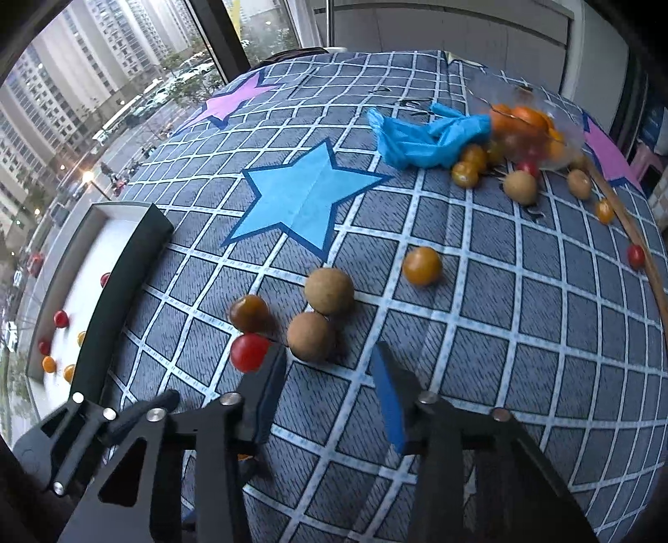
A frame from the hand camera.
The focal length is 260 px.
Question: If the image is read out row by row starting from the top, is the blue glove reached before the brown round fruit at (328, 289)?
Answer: yes

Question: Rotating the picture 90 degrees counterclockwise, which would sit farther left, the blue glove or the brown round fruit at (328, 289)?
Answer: the blue glove

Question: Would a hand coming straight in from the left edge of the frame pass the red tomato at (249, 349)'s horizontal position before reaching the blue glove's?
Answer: yes

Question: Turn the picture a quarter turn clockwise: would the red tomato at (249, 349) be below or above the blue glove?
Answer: above

